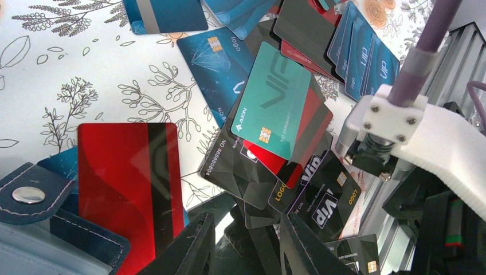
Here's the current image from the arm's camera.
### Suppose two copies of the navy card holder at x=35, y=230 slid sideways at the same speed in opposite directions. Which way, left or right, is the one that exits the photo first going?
Left

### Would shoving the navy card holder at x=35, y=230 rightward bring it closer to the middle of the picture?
Yes

